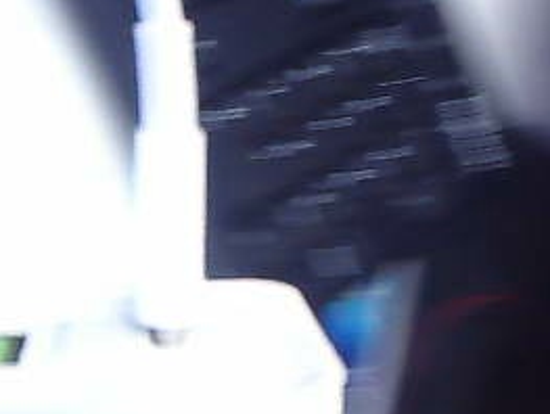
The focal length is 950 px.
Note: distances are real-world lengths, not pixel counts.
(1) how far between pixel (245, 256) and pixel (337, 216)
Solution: ~0.040 metres
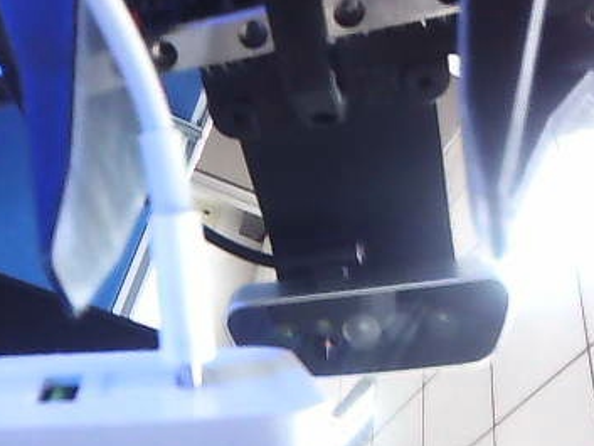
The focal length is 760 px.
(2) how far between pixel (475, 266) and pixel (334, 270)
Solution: ~0.036 metres
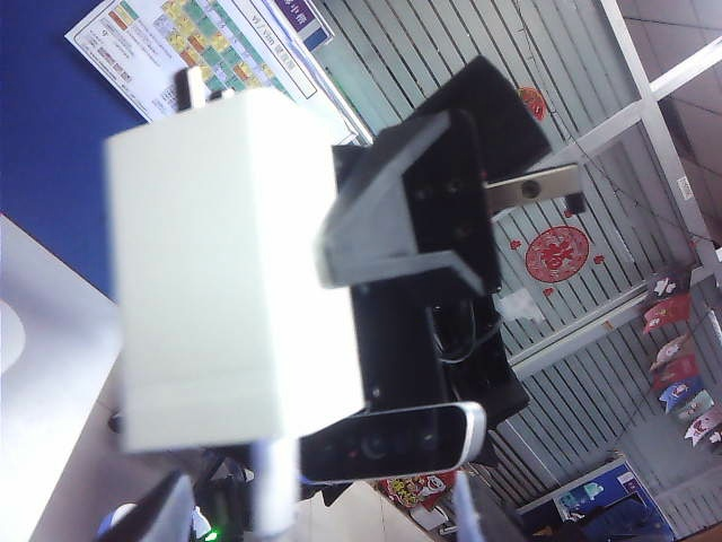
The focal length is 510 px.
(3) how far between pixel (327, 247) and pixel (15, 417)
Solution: ~0.594 metres
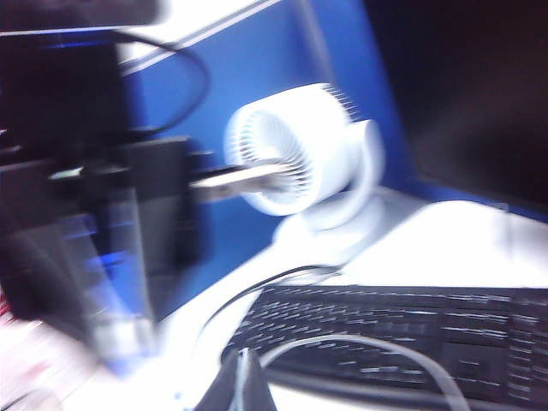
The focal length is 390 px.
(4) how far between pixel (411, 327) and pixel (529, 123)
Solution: ~0.241 metres
